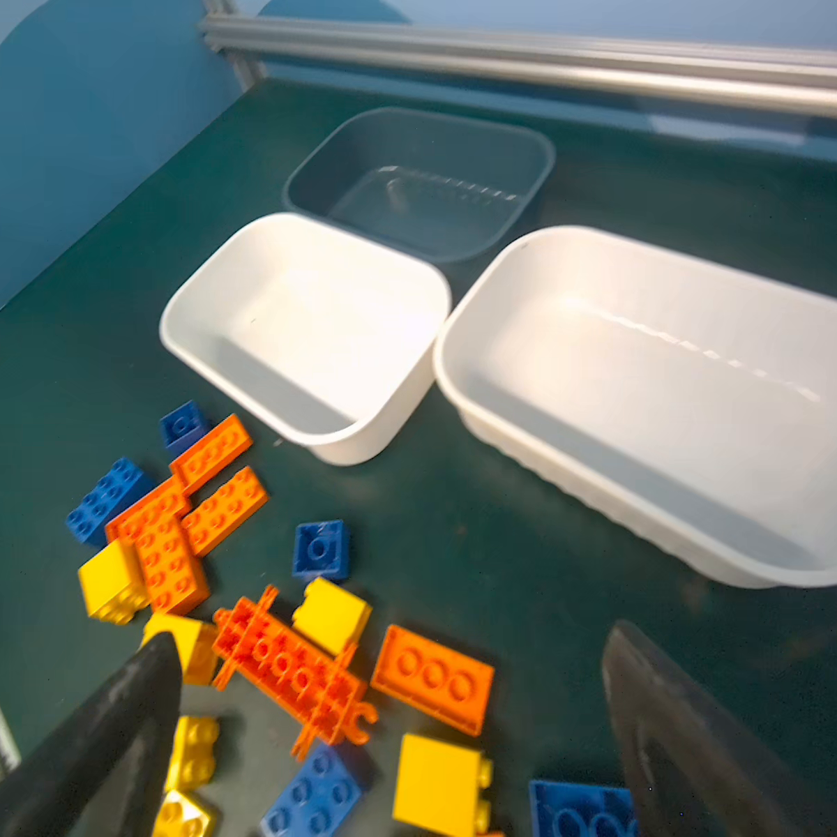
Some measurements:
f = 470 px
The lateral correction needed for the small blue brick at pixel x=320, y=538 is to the left.
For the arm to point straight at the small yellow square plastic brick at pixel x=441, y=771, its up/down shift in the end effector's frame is 17.6 cm down.
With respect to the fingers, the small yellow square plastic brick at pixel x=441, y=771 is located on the right.
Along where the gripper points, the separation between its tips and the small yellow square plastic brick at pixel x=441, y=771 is 6.5 cm.
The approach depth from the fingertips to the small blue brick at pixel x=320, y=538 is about 18.1 cm.
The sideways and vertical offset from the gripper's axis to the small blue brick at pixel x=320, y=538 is 3.9 cm left and 14.4 cm down.
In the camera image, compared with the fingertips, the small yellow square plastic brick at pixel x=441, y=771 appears lower.
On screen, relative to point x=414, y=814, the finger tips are higher.
